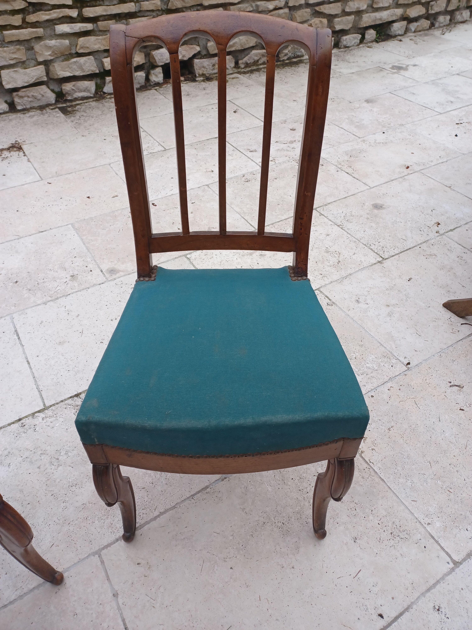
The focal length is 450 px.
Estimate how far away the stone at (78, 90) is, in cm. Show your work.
Edges: (62, 91), (95, 87)
Physical size ≈ 20.4 cm
Size in pixels = sqrt((95 - 62)^2 + (91 - 87)^2) = 33 px
Depth = focal length * physical size / size in pixels = 450 * 20.4 / 33 = 278.2 cm
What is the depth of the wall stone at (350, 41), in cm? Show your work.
Edges: (339, 42), (360, 38)
Physical size ≈ 17.1 cm
Size in pixels = sqrt((360 - 339)^2 + (42 - 38)^2) = 21 px
Depth = focal length * physical size / size in pixels = 450 * 17.1 / 21 = 366.4 cm
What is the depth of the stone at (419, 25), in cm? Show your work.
Edges: (406, 28), (430, 23)
Physical size ≈ 20.9 cm
Size in pixels = sqrt((430 - 406)^2 + (28 - 23)^2) = 25 px
Depth = focal length * physical size / size in pixels = 450 * 20.9 / 25 = 376.2 cm
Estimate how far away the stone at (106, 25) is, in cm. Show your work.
Edges: (97, 25), (115, 23)
Physical size ≈ 10.8 cm
Size in pixels = sqrt((115 - 97)^2 + (25 - 23)^2) = 18 px
Depth = focal length * physical size / size in pixels = 450 * 10.8 / 18 = 270.0 cm
